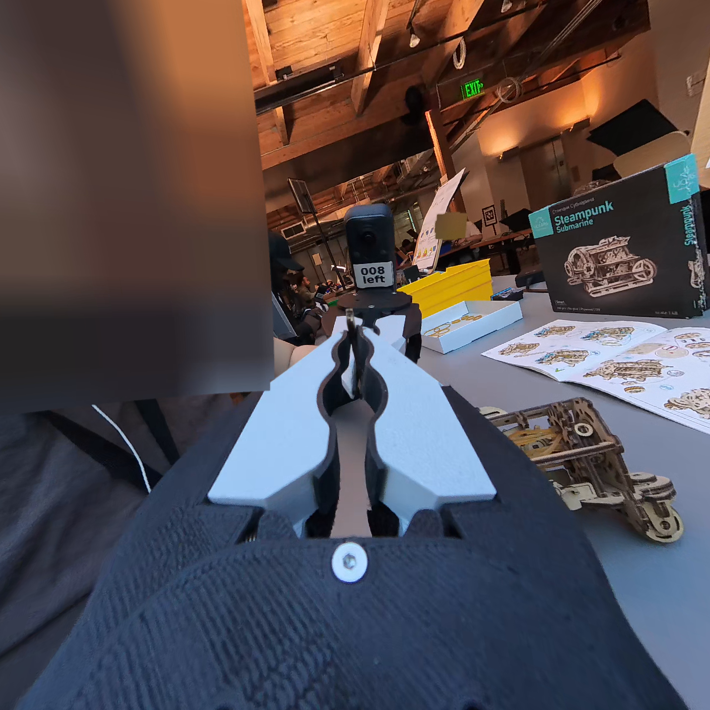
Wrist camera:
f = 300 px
In this picture, how far from the camera is the spot at pixel (509, 88) (inches)? Roughly is fine. Write numbers in words.
one hundred eighty-nine inches

For this image, determine the depth of the spot at pixel (174, 457). Measure in inches. Roughly is fine. Write numbers in words.
ten inches

Work out how far the spot at pixel (376, 624) is from the spot at pixel (365, 119). Measure in inches. Roughly is fine. Write numbers in words.
two hundred thirty-three inches

Depth estimate for the spot at pixel (460, 99), please. Measure in inches. Roughly is fine. Write numbers in words.
one hundred eighty-seven inches

The spot at pixel (365, 119) is further than the spot at pixel (376, 624) by how much (inches)? Roughly is fine. Write numbers in words.
one hundred eighty-one inches

Which one is farther, camera-wise: the spot at pixel (260, 633) or the spot at pixel (684, 691)?
the spot at pixel (684, 691)

